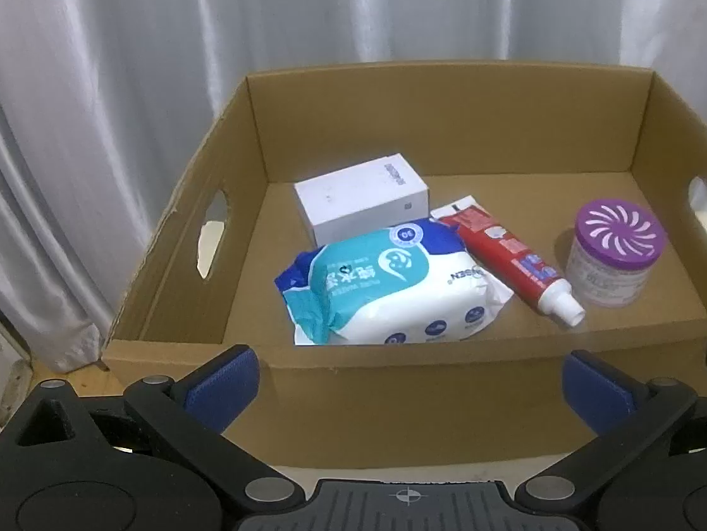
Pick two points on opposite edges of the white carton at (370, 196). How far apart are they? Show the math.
Physical size ≈ 9.7 cm
Edges: (305, 214), (424, 182)
Size in pixels = √((424 − 305)² + (214 − 182)²) = 123 px
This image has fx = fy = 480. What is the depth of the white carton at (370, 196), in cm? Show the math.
Depth = focal length × physical size ÷ size in pixels = 480 × 9.7 ÷ 123 = 37.9 cm
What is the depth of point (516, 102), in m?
0.407
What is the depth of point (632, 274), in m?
0.311
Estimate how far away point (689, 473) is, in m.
0.061
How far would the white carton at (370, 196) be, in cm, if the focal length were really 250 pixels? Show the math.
Depth = focal length × physical size ÷ size in pixels = 250 × 9.7 ÷ 123 = 19.7 cm
